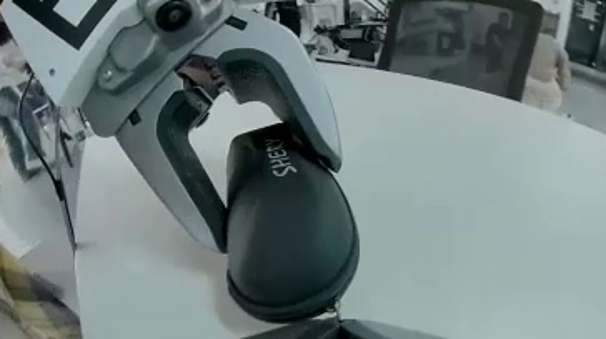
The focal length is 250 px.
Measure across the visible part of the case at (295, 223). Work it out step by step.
True size: about 6.5 cm
Endpoints: (227, 223), (355, 223)
Size in the image = 355 - 227 = 128 px
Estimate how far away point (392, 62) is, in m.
0.79
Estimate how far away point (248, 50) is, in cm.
11.9
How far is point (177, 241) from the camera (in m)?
0.18
